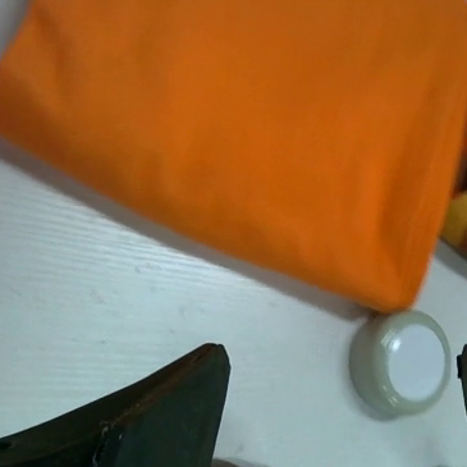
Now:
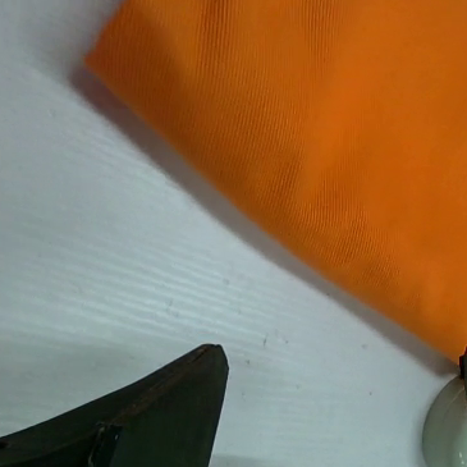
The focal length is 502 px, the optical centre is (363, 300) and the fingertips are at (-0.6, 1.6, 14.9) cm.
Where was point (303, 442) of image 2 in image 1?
[240, 391]
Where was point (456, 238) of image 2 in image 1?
[315, 197]
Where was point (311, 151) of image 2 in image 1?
[169, 152]
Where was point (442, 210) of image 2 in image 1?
[296, 178]
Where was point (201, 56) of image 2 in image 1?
[61, 97]
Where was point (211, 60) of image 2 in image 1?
[69, 97]
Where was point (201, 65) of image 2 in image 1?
[62, 102]
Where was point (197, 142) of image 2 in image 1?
[77, 161]
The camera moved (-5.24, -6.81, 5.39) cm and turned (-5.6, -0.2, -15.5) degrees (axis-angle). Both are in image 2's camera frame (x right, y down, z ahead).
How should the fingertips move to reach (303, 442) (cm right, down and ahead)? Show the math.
Same point in image 1: (240, 391)
Lens distortion: small
Corrected for the turn = (240, 391) rotated by (5.6, 0.2, 15.5) degrees = (230, 306)
Parallax in y = 306 − 442 = -136 px
Pixels from centre = 306 − 300 = 6 px
Depth = (focal length × move down − pixels from centre × move ahead) / parallax = (502 × (-6.81) − 6 × 5.39) / (-136) = (-3418.62 − 32.34) / (-136) = -3450.96 / (-136) = 25.4 cm
Right of the camera = (x − centre x) × depth / focal length = (303 − 363) × 25.4 / 502 = -3.0 cm
Down from the camera = (y − centre y) × depth / focal length = (442 − 300) × 25.4 / 502 = 7.2 cm
From the fingertips = (right, down, depth) − fingertips = (-3.0, 7.2, 25.4) − (-0.6, 1.6, 14.9) = (-2.4, 5.6, 10.5) cm
Would closing now pinch that exact spot? no
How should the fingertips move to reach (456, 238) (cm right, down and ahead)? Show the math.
Same point in image 1: (315, 197)
Lens distortion: small
Corrected for the turn = (315, 197) rotated by (5.6, 0.2, 15.5) degrees = (352, 136)
Parallax in x = 352 − 456 = -104 px
Pixels from centre = 352 − 363 = -11 px
Depth = (focal length × move right − pixels from centre × move ahead) / parallax = (502 × (-5.24) − (-11) × 5.39) / (-104) = (-2630.48 − (-59.29)) / (-104) = -2571.19 / (-104) = 24.7 cm
Right of the camera = (x − centre x) × depth / focal length = (456 − 363) × 24.7 / 502 = 4.6 cm
Down from the camera = (y − centre y) × depth / focal length = (238 − 300) × 24.7 / 502 = -3.1 cm
From the fingertips = (right, down, depth) − fingertips = (4.6, -3.1, 24.7) − (-0.6, 1.6, 14.9) = (5.2, -4.7, 9.8) cm
Would closing now pinch that exact spot? no
